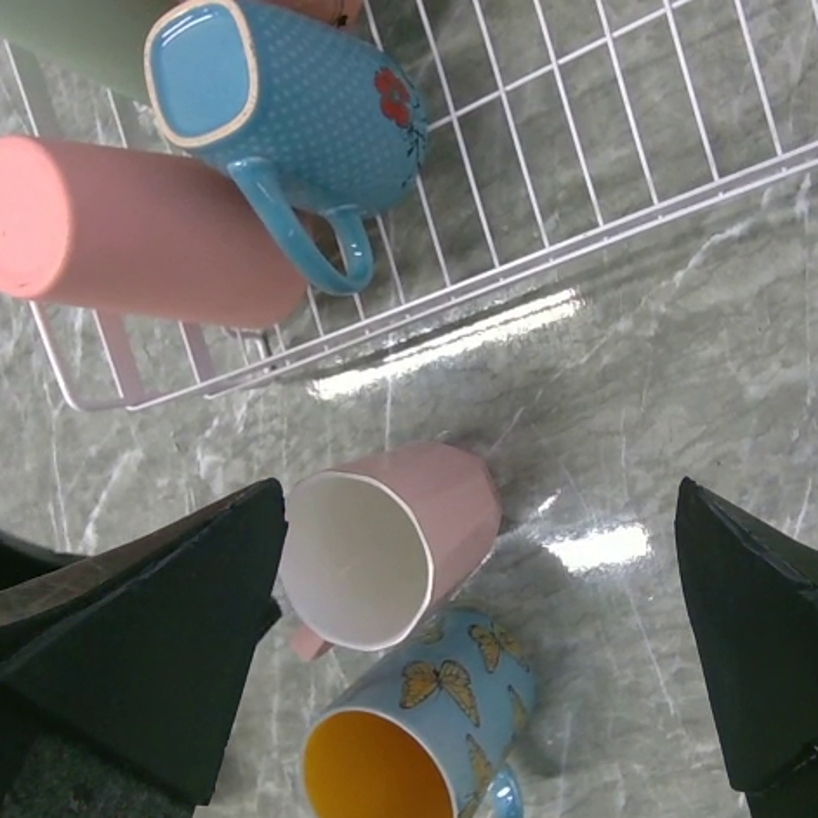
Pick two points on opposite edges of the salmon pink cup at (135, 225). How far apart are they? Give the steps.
Actual size ≈ 6.8 cm
Endpoints: (124, 313), (145, 151)
Apparent size = sqrt((145 - 124)^2 + (313 - 151)^2) = 163 px
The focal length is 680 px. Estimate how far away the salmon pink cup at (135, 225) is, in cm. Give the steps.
Distance from the camera = focal length * actual size / apparent size = 680 * 6.8 / 163 = 28.4 cm
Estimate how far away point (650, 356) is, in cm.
35.1
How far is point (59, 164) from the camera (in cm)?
24.5
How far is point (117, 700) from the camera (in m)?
0.087
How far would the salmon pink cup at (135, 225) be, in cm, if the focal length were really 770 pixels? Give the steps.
Distance from the camera = focal length * actual size / apparent size = 770 * 6.8 / 163 = 32.1 cm
